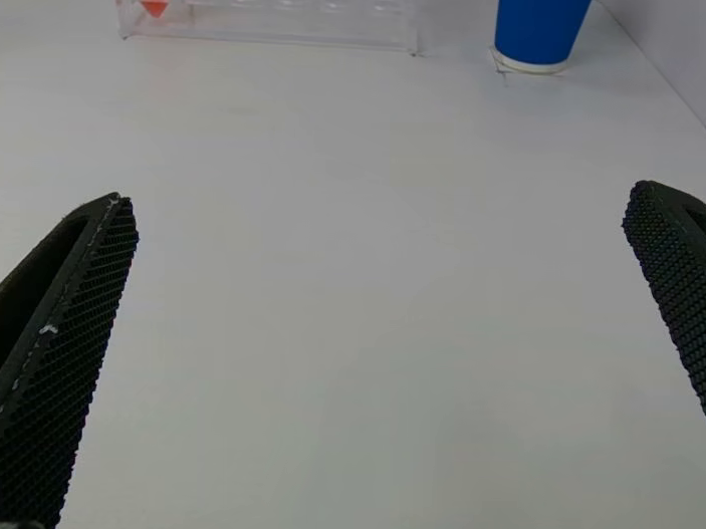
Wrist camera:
**Which is the closer of the two, the spot at (487, 139) or the spot at (253, 340)?**
The spot at (253, 340)

**How far back from the lens is the spot at (17, 89)? Round it.**
~43 cm

**How far from the camera would you say the spot at (614, 70) is? Round it.**
~52 cm

**Please give distance of the spot at (17, 89) from the spot at (614, 70). Round it.**
~44 cm

**Along the viewing direction, how far away is the spot at (318, 439)? Round it.**
~25 cm

**I want to know how far the spot at (318, 439) is from the spot at (253, 340). Round it.**
~5 cm

